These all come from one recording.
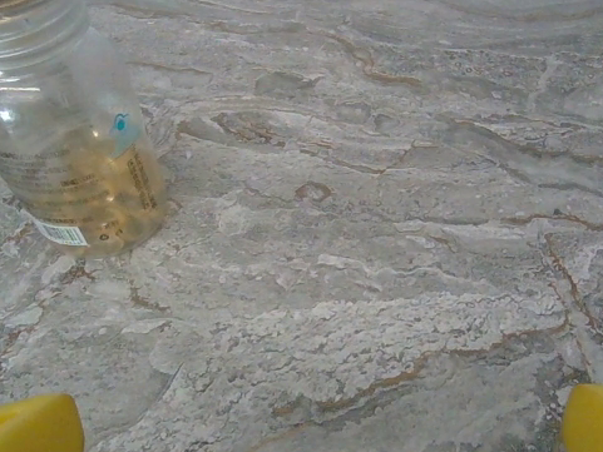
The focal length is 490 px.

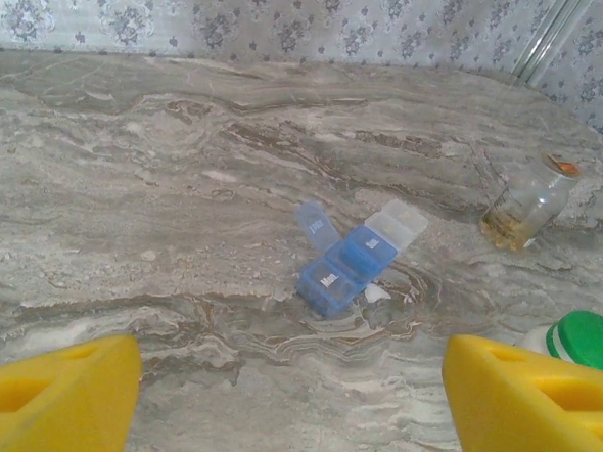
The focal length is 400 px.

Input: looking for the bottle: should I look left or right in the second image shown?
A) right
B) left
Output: A
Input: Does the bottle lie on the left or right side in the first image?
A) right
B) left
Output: B
